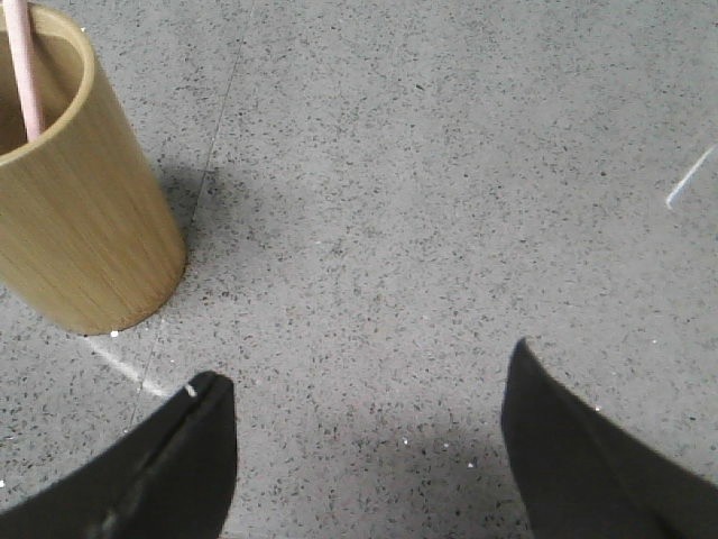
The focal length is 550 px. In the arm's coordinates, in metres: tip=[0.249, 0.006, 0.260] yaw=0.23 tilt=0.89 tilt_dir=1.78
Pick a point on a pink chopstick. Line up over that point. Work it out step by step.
Pink chopstick: pixel (24, 70)
Going straight down, the gripper lands at: (365, 501)
Error right in the picture: about -0.125 m
Error up in the picture: about 0.136 m
Picture right, in the arm's axes = (cos(yaw), sin(yaw)) = (cos(0.23), sin(0.23)) = (0.974, 0.228)
Picture up, in the arm's axes = (-sin(yaw), cos(yaw)) = (-0.228, 0.974)
Move = error right * picture right + error up * picture up = -0.125 * (0.974, 0.228) + 0.136 * (-0.228, 0.974) = (-0.153, 0.104) m
New position = tip + move = (0.249, 0.006) + (-0.153, 0.104) = (0.096, 0.110) m
Distance to move = sqrt((-0.153)^2 + 0.104^2) = 0.185 m
Lined up before moving (within 0.02 m)? 0.185 >= 0.02, so no
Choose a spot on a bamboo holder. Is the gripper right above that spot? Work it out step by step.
Bamboo holder: pixel (79, 201)
Going straight down, the gripper lands at: (365, 501)
Error right in the picture: about -0.101 m
Error up in the picture: about 0.087 m
Picture right, in the arm's axes = (cos(yaw), sin(yaw)) = (cos(0.23), sin(0.23)) = (0.974, 0.228)
Picture up, in the arm's axes = (-sin(yaw), cos(yaw)) = (-0.228, 0.974)
Move = error right * picture right + error up * picture up = -0.101 * (0.974, 0.228) + 0.087 * (-0.228, 0.974) = (-0.118, 0.062) m
New position = tip + move = (0.249, 0.006) + (-0.118, 0.062) = (0.131, 0.068) m
Distance to move = sqrt((-0.118)^2 + 0.062^2) = 0.133 m
Lined up (within 0.02 m)? 0.133 >= 0.02, so no
